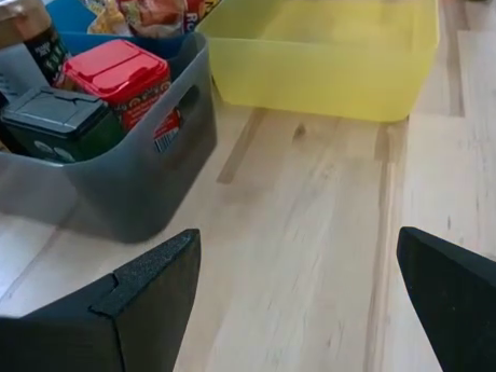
Input: To protect a centred gripper from the grey bin at pixel 110,197, on which side should a bumper pad go, right or left?
Output: left
Input: Does the part of the grey bin at pixel 110,197 lie within pixel columns width / 2 to width?
Output: no
